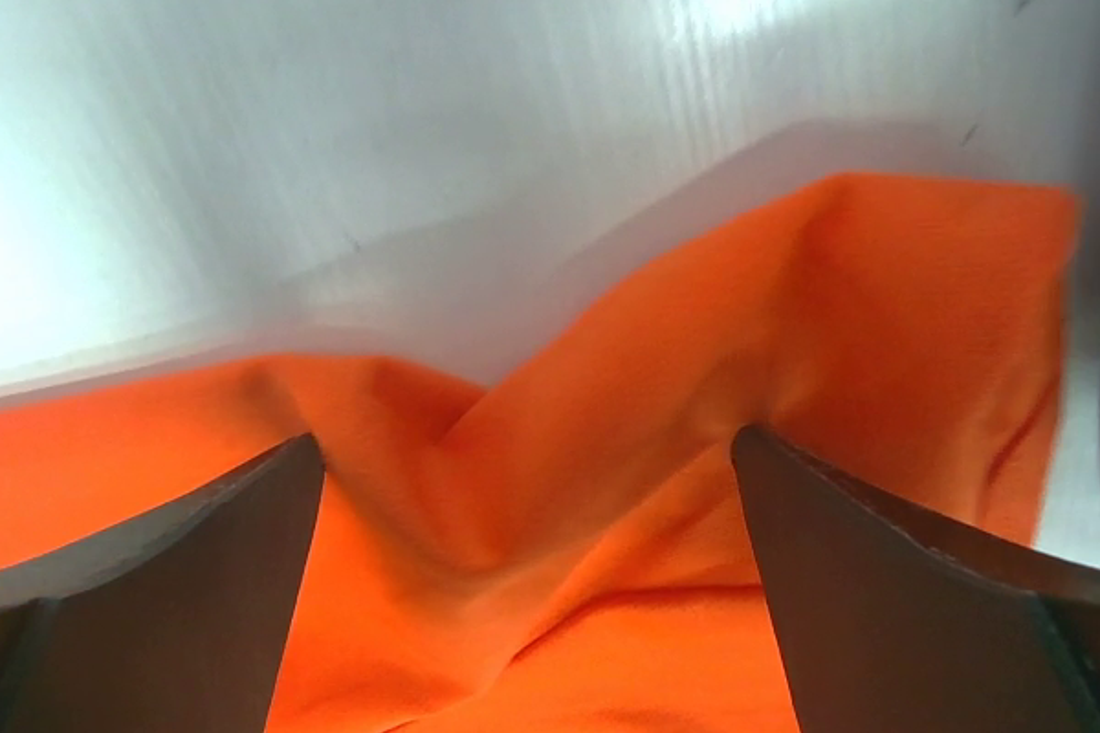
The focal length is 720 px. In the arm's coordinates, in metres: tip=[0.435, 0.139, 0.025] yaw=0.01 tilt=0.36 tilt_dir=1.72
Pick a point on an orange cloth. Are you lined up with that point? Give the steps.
Orange cloth: pixel (528, 616)
Where the gripper would land: (527, 449)
Error right in the picture ≈ 0.002 m
Error up in the picture ≈ -0.037 m
Picture right, in the arm's axes = (cos(yaw), sin(yaw)) = (cos(0.01), sin(0.01)) = (1.000, 0.010)
Picture up, in the arm's axes = (-sin(yaw), cos(yaw)) = (-0.010, 1.000)
Move = error right × picture right + error up × picture up = 0.002 × (1.000, 0.010) + (-0.037) × (-0.010, 1.000) = (0.002, -0.037) m
New position = tip + move = (0.435, 0.139) + (0.002, -0.037) = (0.437, 0.102) m
Length of the move = √(0.002² + (-0.037)²) = 0.037 m
Lined up (within 0.02 m)? 0.037 ≥ 0.02, so no
